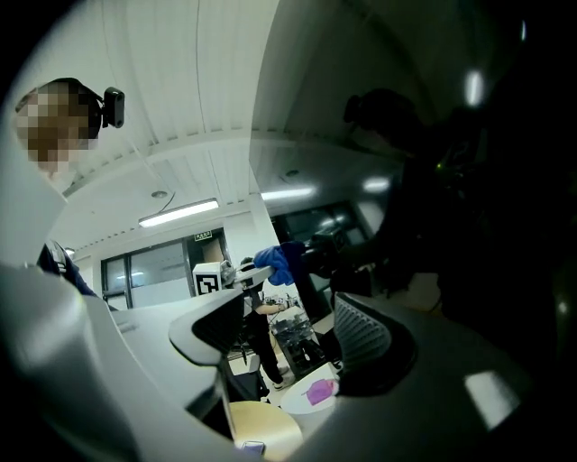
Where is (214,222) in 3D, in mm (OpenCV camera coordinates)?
(-1586, -121, 2633)

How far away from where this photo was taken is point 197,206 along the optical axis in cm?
166.0

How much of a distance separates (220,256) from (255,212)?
1.274 m

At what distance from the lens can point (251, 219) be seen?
2.806 metres

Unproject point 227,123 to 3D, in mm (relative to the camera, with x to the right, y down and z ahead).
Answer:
(-699, -1175, 1227)

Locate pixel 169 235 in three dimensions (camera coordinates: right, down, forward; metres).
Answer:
(-2.543, 0.144, 2.314)

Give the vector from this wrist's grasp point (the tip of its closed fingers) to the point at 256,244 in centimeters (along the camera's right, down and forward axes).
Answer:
(-67.2, 26.7, 258.6)

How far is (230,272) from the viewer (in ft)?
0.997

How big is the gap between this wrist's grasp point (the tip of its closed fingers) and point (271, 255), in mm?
227

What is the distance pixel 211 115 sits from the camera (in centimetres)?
106.8

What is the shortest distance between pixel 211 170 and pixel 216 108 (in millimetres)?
887

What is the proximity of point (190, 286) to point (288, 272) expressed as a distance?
2.972 meters

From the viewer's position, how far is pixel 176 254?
2461mm

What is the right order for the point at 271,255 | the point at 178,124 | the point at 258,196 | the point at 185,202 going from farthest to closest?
the point at 258,196, the point at 185,202, the point at 178,124, the point at 271,255

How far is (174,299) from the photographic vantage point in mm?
2111

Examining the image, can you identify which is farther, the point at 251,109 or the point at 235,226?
the point at 235,226

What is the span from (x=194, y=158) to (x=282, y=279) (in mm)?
1937

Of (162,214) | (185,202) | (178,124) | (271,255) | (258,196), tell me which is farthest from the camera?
(258,196)

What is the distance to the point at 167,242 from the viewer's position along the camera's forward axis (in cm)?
245.9

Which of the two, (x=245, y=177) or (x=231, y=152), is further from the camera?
(x=245, y=177)

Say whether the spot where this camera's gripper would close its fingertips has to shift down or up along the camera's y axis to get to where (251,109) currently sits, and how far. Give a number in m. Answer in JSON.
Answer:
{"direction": "up", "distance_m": 1.348}

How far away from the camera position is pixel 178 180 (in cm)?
158.0

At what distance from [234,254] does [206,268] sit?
2.453 meters

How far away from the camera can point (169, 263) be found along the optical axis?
2.364 meters

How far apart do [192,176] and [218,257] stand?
181.1cm

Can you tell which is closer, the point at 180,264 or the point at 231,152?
the point at 231,152
